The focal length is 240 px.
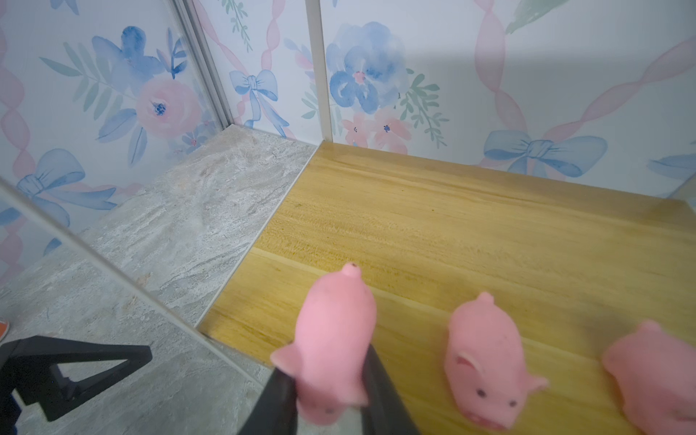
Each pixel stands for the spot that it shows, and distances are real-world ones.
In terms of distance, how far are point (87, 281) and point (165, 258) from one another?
11.1cm

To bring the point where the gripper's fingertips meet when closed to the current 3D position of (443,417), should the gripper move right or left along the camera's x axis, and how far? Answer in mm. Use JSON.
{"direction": "right", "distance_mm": 53}

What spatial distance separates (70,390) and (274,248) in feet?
0.660

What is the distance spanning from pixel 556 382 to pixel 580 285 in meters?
0.061

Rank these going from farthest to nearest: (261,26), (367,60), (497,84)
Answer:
(261,26)
(367,60)
(497,84)

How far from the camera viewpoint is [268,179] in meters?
0.490

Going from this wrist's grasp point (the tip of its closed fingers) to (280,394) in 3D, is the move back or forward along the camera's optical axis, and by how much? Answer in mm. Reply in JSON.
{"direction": "back", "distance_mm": 27}

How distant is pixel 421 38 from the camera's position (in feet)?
1.185

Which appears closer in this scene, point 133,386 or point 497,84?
point 133,386

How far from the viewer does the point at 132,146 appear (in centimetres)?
52.0

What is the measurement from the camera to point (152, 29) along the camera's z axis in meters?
0.491

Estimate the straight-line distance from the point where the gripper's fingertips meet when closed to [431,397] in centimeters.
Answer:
6.1

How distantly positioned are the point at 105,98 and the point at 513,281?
0.663m

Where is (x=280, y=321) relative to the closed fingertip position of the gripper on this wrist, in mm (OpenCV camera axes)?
(-27, 6, 48)

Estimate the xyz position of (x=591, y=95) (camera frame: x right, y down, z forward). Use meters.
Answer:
(0.336, -0.146, 0.312)

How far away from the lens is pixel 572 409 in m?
0.109

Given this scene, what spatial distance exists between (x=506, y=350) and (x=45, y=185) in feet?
2.147

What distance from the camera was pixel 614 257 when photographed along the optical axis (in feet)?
0.506

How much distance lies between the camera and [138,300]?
33.9 cm

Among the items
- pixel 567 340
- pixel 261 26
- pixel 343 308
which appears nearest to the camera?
pixel 343 308

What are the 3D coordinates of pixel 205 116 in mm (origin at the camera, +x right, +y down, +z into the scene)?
(-326, -249, 643)

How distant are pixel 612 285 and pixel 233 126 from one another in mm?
697

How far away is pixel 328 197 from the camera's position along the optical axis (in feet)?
0.677

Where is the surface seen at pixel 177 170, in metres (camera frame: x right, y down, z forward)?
(-0.328, -0.094, 0.529)

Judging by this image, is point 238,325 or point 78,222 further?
point 78,222

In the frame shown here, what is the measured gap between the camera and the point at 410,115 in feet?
1.432

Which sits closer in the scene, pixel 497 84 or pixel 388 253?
pixel 388 253
